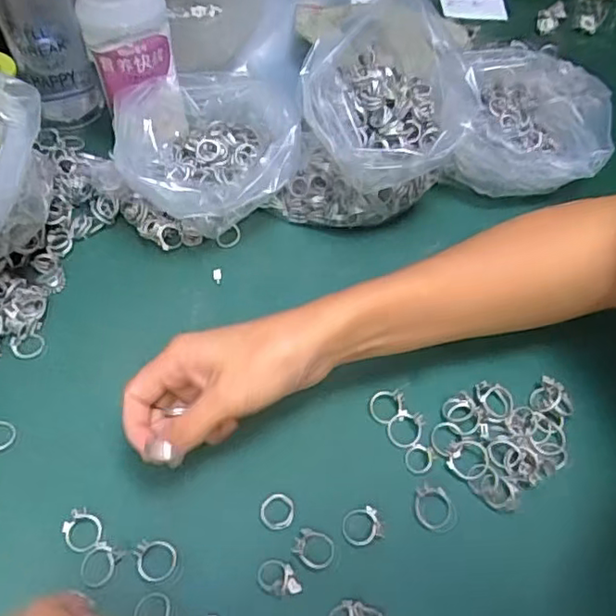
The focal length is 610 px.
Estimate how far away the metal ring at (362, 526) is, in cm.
35.5
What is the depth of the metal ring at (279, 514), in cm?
36.1
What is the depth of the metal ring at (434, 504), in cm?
36.2
